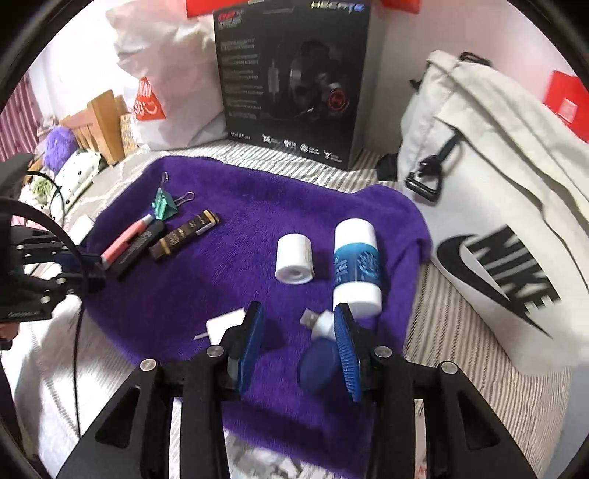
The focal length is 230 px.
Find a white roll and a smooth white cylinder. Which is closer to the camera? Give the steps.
White roll: pixel (293, 255), depth ≈ 17.3 cm
Smooth white cylinder: pixel (356, 288), depth ≈ 14.8 cm
Depths: 14.8 < 17.3
Closer: smooth white cylinder
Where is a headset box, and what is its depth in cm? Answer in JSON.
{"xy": [299, 63], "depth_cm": 19.6}
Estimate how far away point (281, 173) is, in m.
0.28
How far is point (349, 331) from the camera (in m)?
0.09
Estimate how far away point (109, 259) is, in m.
0.19
